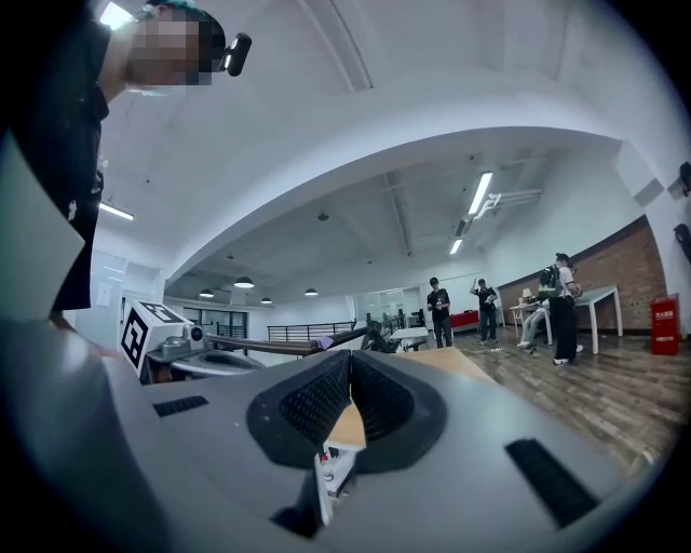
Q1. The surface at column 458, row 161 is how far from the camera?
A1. Approximately 229.3 centimeters.

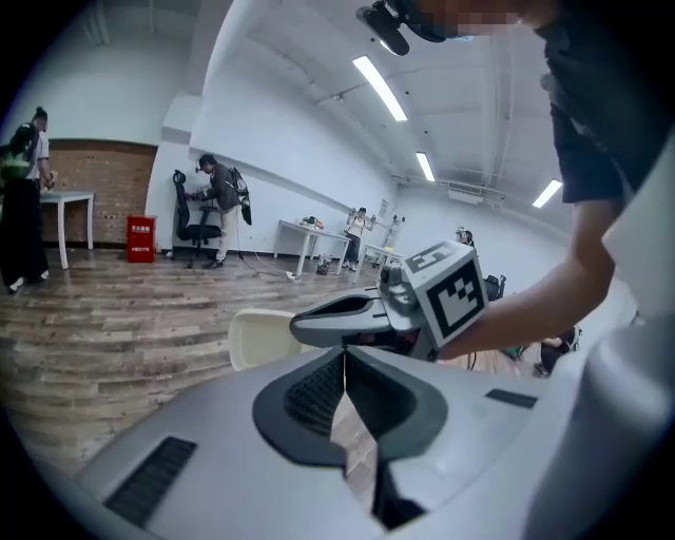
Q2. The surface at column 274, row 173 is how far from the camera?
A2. Approximately 242.4 centimeters.

